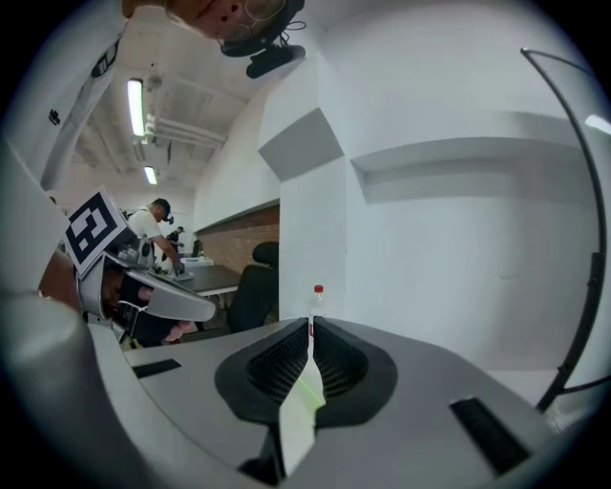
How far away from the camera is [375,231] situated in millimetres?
575

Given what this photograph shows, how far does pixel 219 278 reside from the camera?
1360 mm

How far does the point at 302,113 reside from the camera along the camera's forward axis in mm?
414

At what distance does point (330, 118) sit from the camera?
408mm

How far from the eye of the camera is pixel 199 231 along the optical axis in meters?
3.626

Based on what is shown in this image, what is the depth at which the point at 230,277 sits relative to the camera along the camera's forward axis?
1428mm

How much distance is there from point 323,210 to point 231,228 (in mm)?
1583

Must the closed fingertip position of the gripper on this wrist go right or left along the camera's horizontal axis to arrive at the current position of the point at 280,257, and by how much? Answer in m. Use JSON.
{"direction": "left", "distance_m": 0.133}

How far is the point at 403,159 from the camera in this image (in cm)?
43.9

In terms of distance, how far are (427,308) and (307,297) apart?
0.483 metres

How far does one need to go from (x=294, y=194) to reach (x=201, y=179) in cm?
389.8

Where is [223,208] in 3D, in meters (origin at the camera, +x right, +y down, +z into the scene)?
(-1.004, -0.440, 1.571)

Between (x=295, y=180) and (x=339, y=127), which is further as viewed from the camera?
(x=295, y=180)

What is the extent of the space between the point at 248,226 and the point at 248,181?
45.5 centimetres

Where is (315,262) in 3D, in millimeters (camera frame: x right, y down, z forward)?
(34, 69, 576)

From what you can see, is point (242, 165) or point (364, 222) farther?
point (242, 165)

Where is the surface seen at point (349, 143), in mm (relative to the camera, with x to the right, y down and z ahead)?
(165, -392, 478)

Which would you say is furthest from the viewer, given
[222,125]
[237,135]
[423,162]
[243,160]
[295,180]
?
[222,125]

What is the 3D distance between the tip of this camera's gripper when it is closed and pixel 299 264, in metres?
0.535

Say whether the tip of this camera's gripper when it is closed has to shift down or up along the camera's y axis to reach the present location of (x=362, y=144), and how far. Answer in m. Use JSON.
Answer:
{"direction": "up", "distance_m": 0.422}

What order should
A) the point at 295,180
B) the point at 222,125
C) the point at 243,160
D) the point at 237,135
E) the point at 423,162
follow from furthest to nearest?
the point at 222,125 → the point at 237,135 → the point at 243,160 → the point at 295,180 → the point at 423,162

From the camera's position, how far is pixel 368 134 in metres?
0.429

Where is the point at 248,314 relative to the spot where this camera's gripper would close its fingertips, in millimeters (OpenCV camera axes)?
(-383, 411, 763)

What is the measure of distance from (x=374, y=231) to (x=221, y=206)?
1.766 meters

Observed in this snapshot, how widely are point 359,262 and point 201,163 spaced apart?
397.8cm

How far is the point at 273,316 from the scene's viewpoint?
108.3 cm

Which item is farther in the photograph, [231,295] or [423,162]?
[231,295]
